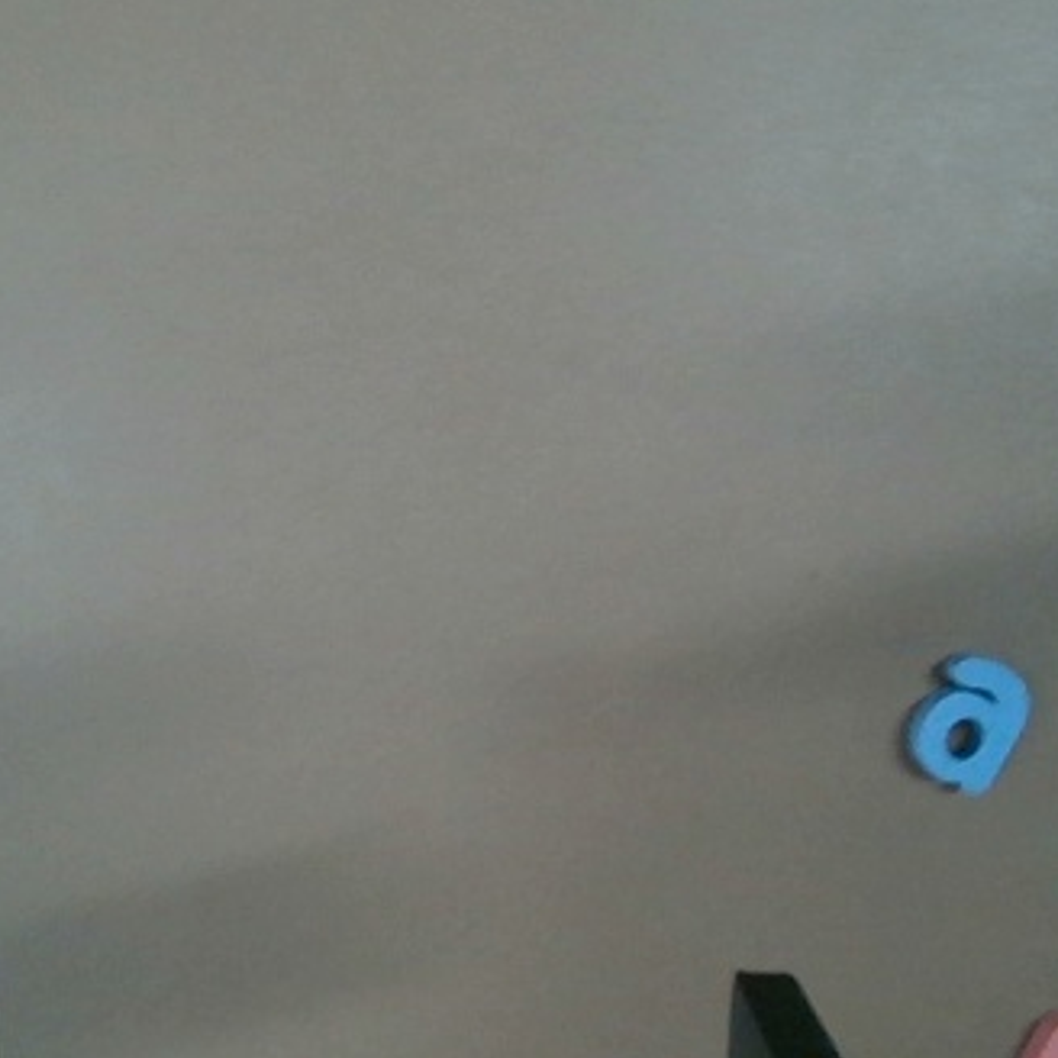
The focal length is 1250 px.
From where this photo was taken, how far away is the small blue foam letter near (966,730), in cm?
33 cm

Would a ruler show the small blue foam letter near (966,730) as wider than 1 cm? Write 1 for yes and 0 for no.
1

